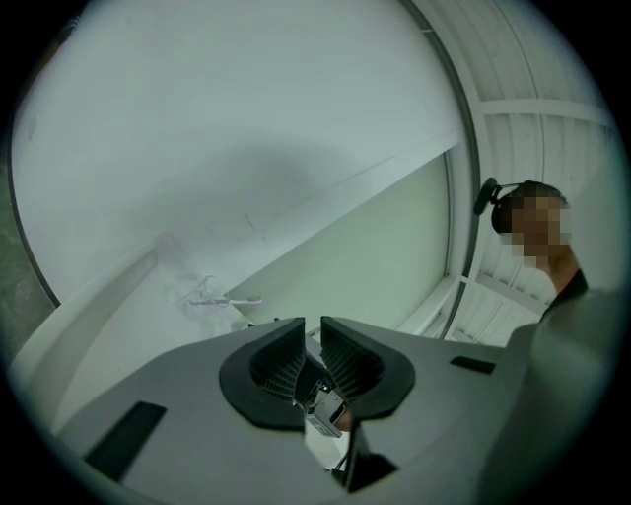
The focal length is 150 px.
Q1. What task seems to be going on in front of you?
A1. Handling small items at a white surface

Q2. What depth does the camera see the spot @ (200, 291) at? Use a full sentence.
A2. The distance between the lens and the spot @ (200, 291) is 11.9 in.

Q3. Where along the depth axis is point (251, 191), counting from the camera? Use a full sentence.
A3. The z-distance from the camera to point (251, 191) is 12.9 in.

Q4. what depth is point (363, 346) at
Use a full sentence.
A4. In this image, the depth of point (363, 346) is roughly 2.7 in.

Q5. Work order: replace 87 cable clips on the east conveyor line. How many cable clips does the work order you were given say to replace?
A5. The work order says to replace 87 cable clips.

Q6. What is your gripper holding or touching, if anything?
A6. Possibly a small silvery object between the fingers; it's unclear

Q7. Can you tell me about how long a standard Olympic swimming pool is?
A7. A standard Olympic swimming pool is 50 metres long.

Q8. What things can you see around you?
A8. White surfaces, a clear plastic-like item, a person, black gripper fingers

